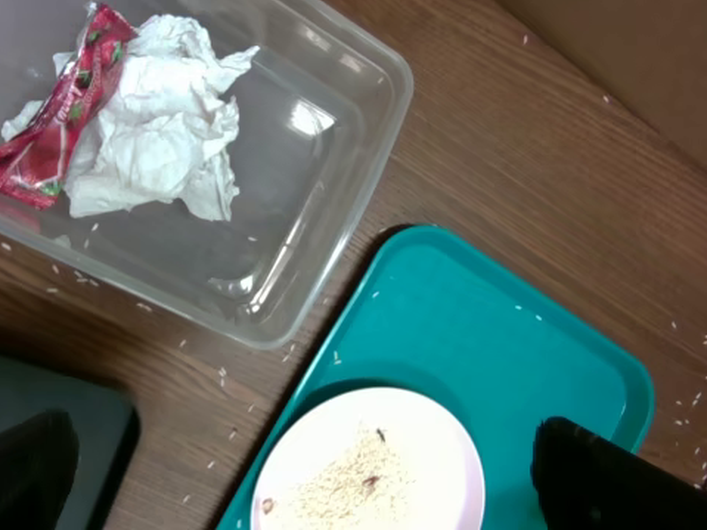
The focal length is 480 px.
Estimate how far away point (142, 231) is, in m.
0.338
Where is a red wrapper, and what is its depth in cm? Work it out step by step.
Location: (40, 124)
Edges: (3, 193), (134, 31)
Size in the image = √((134 − 3)² + (193 − 31)²) = 208 px
Real size ≈ 12.9 cm
Distance from the camera = focal length × real size ÷ size in the image = 480 × 12.9 ÷ 208 = 29.8 cm
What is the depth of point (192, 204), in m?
0.333
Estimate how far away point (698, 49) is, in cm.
34.5
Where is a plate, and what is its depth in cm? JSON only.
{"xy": [371, 471], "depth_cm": 37.6}
